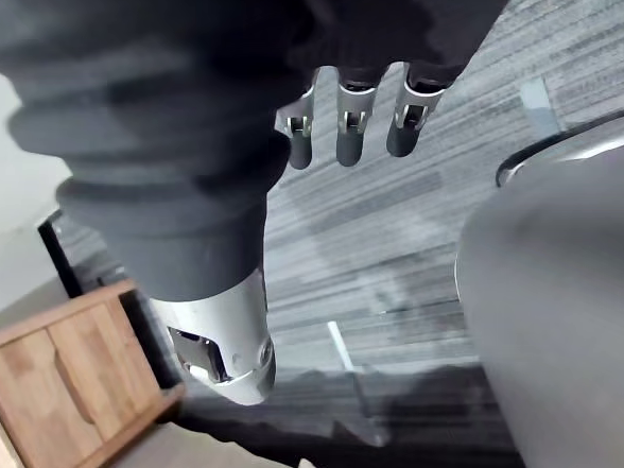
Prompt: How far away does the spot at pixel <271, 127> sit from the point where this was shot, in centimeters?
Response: 6

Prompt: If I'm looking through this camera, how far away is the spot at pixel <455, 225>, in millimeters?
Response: 567

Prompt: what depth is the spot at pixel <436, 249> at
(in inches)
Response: 23

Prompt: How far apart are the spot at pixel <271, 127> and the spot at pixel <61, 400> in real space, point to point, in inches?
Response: 42

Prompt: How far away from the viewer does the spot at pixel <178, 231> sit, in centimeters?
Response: 6

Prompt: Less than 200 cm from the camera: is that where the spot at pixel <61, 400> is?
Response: yes

